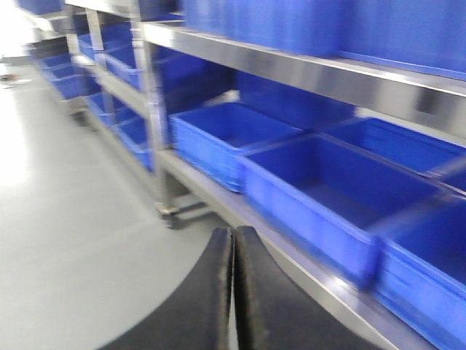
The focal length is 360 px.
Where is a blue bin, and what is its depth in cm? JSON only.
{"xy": [421, 284], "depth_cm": 69.1}
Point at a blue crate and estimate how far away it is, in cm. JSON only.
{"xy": [199, 133], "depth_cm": 128.7}
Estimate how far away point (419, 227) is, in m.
0.80
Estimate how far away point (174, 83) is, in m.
1.50
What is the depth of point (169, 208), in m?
1.63
